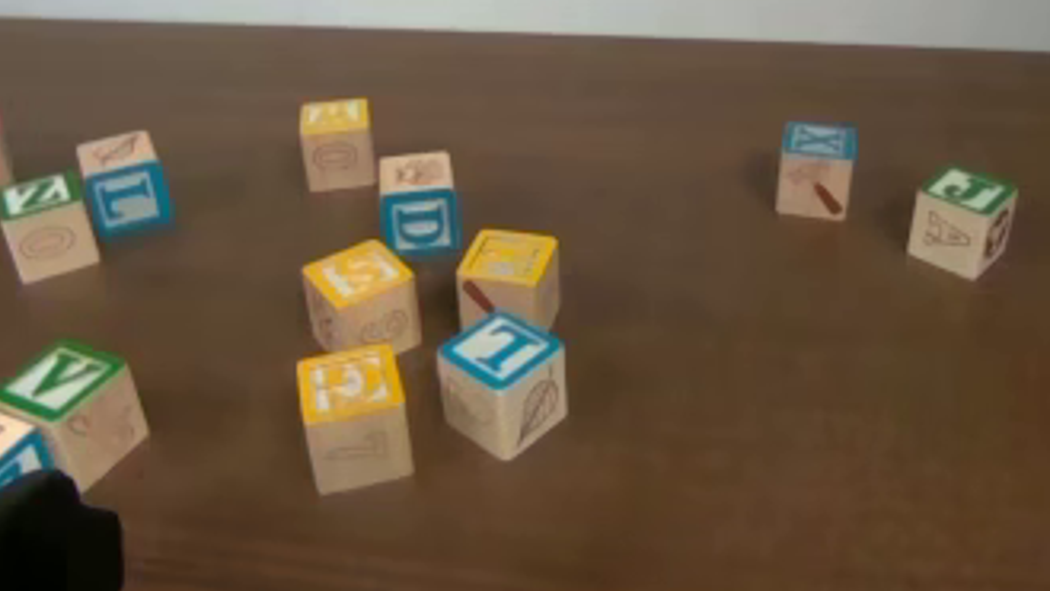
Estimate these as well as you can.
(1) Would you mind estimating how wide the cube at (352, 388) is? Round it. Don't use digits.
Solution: One inch
